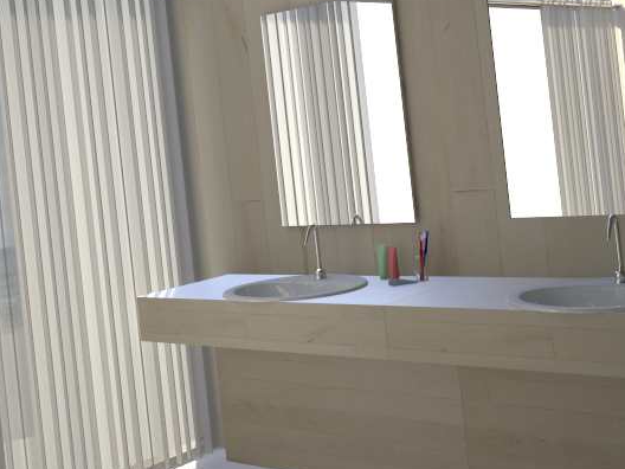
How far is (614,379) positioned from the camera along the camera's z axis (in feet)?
11.1

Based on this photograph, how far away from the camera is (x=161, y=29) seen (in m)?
4.41

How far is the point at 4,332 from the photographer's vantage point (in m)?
3.82

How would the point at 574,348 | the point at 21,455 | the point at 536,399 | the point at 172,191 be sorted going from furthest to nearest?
the point at 172,191 > the point at 21,455 > the point at 536,399 > the point at 574,348

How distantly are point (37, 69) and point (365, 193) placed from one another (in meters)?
1.34

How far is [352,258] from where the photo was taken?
13.6 feet

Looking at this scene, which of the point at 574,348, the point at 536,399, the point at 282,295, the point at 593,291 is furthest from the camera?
the point at 282,295

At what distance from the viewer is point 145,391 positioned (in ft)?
14.1

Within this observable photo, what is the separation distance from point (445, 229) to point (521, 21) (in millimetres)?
801

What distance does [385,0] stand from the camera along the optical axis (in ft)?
12.6

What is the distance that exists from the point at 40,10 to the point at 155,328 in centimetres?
132

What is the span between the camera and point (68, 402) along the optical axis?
4.01 meters

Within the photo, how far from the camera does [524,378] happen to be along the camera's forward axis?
141 inches

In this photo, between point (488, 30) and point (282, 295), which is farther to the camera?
point (282, 295)

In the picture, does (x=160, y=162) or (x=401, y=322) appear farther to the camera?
(x=160, y=162)

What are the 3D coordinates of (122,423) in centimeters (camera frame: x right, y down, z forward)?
(-75, 74, 421)

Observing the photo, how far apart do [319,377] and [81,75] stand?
151cm

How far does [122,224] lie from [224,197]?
0.51m

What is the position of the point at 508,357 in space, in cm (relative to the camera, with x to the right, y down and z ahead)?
(57, 36, 315)

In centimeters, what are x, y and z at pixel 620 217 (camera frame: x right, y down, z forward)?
(99, -6, 343)

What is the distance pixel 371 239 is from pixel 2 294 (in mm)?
1389

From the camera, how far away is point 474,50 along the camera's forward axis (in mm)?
3668
